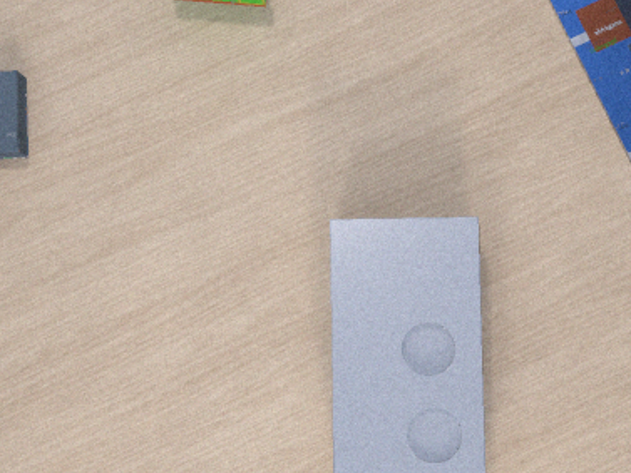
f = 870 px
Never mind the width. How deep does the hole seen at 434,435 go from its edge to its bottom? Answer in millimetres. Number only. 4
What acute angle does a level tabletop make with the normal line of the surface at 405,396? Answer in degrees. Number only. 90
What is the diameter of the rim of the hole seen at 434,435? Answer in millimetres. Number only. 29
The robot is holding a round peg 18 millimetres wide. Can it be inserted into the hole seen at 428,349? Yes.
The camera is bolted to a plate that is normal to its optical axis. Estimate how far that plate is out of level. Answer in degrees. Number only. 9
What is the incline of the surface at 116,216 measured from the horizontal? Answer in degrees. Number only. 0
